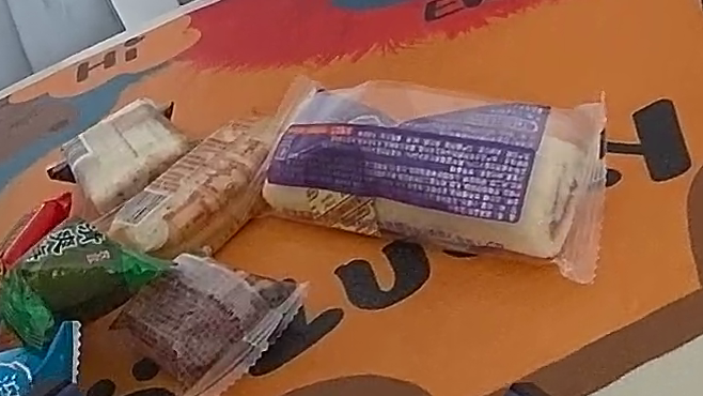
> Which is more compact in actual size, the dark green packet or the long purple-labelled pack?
the dark green packet
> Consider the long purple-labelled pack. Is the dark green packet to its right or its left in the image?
left
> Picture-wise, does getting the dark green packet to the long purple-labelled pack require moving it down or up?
up
